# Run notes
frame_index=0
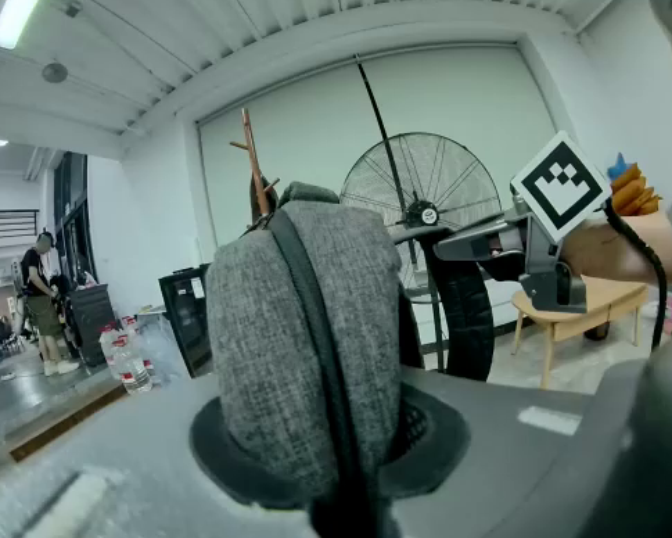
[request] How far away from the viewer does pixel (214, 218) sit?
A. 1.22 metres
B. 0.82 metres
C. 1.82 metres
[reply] C
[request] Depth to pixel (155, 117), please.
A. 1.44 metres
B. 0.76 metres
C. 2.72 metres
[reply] A
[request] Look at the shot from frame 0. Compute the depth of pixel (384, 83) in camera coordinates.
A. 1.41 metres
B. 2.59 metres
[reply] A
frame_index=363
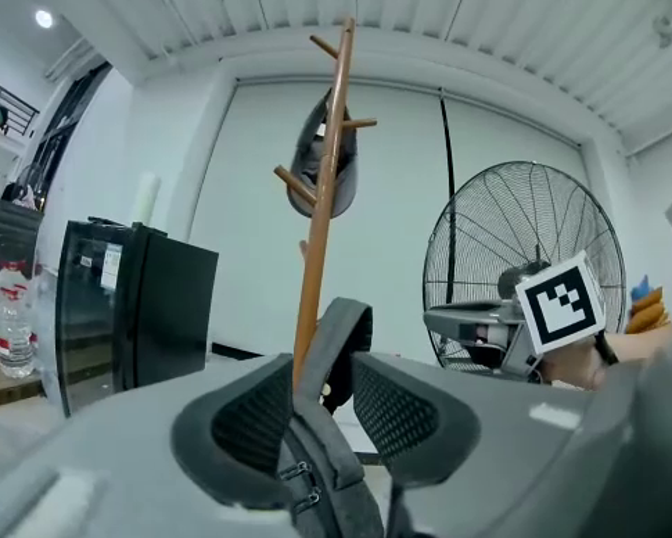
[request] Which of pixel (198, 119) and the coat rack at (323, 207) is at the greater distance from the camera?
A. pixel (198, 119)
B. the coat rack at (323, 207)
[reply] A
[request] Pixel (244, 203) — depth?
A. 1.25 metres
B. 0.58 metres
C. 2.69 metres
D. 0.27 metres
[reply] A
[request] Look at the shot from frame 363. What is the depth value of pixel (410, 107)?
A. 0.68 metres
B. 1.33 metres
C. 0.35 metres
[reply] B
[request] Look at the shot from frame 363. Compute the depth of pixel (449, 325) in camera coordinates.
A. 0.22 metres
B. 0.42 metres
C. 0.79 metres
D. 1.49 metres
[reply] A
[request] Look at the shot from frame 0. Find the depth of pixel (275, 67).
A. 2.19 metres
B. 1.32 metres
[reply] B
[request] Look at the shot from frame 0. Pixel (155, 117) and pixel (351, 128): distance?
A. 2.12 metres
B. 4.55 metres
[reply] A
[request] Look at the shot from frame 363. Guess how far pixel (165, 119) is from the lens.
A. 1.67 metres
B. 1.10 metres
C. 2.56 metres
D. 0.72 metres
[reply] B
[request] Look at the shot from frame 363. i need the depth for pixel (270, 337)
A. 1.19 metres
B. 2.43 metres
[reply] A
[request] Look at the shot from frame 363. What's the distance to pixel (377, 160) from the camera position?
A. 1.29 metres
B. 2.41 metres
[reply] A
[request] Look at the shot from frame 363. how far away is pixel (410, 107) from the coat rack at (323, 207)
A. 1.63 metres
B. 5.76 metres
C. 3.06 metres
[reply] A
